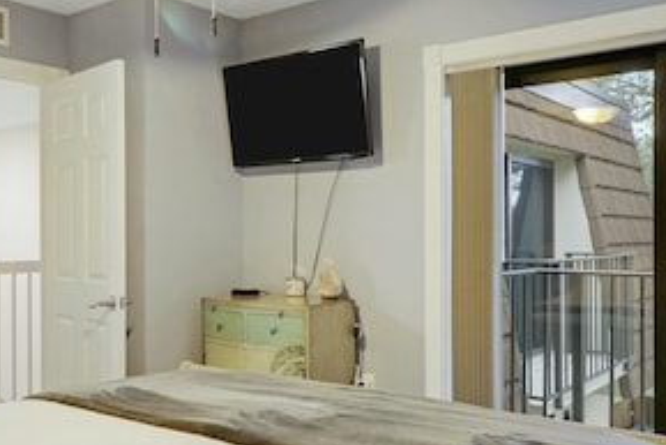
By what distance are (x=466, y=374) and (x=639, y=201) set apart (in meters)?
1.09

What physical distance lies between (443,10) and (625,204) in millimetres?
1147

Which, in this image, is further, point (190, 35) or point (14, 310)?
point (14, 310)

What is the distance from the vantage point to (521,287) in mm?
3678

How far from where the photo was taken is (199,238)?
12.4 feet

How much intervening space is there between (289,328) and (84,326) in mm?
987

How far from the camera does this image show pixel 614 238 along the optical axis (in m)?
3.31

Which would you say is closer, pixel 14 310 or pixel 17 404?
pixel 17 404

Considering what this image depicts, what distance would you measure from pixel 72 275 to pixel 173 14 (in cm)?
139

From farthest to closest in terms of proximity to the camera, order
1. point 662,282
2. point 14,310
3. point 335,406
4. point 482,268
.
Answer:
point 14,310 > point 482,268 > point 662,282 > point 335,406

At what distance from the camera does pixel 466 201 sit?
11.4 feet

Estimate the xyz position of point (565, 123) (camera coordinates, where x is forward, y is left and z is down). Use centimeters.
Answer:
(349, -107, -45)

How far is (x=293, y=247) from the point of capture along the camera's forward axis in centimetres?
381

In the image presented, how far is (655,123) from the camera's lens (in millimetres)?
2937

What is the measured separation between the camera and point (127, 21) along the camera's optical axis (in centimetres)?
358

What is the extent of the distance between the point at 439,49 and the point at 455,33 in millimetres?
95

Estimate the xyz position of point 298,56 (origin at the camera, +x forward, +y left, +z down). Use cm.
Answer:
(360, 17, -80)

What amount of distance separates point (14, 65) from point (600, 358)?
3211 mm

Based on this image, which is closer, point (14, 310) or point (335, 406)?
point (335, 406)

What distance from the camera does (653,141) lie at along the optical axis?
2951 mm

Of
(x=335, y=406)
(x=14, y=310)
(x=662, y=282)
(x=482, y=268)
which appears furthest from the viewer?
(x=14, y=310)

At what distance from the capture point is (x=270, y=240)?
3.90 m

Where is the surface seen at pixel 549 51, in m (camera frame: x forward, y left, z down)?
(3.05, -0.87, -0.68)
